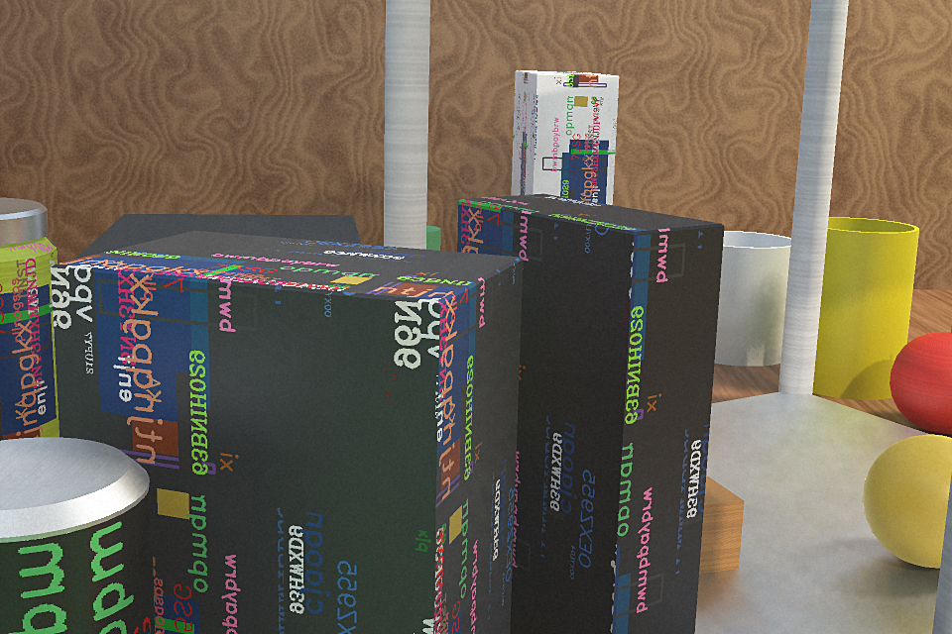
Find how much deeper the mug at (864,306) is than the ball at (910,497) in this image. 30.1 centimeters
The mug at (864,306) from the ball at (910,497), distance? 32.2 centimeters
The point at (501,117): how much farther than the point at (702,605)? 69.3 centimeters
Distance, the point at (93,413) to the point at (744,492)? 38.3 centimeters
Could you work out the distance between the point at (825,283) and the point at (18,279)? 51.8 centimeters
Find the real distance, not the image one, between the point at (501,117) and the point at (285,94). 21.3 centimeters
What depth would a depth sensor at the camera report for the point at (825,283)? 79.5 centimeters
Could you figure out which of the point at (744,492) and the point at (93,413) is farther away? The point at (744,492)
